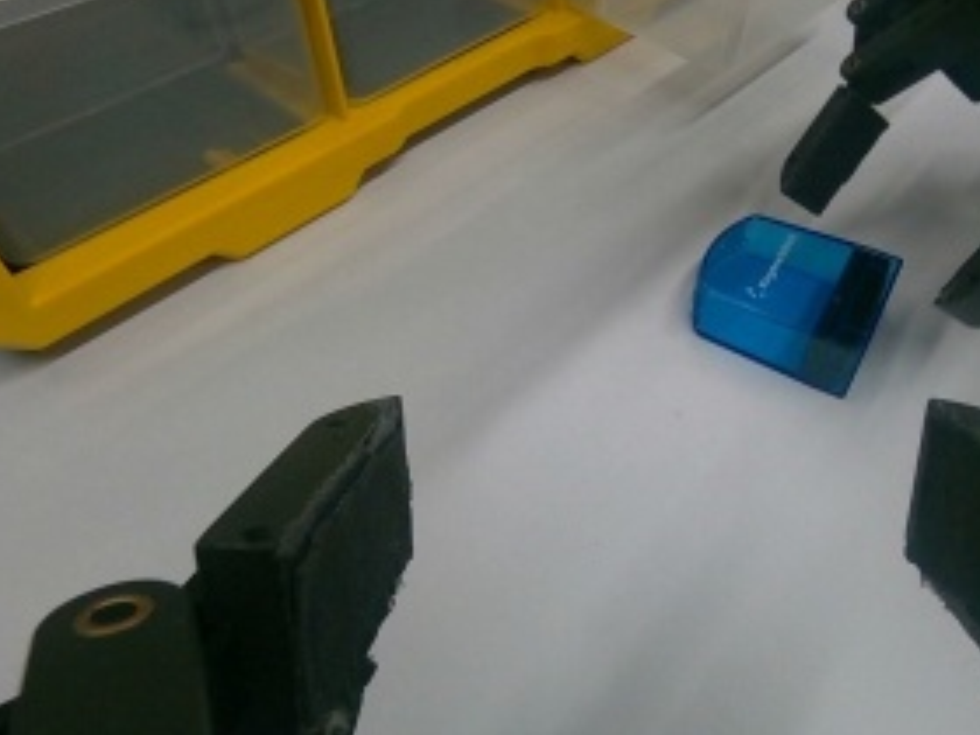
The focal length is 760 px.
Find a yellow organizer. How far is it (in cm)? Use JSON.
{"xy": [117, 243], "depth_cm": 23.6}
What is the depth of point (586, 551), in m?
0.20
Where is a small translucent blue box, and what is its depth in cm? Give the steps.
Location: (796, 302)
Endpoints: (701, 260), (873, 329)
Size in pixels = √((873 − 701)² + (329 − 260)²) = 185 px
Real size ≈ 5.8 cm
Distance = focal length × real size / size in pixels = 760 × 5.8 / 185 = 23.8 cm
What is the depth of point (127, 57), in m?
0.21
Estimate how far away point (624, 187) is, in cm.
30.4
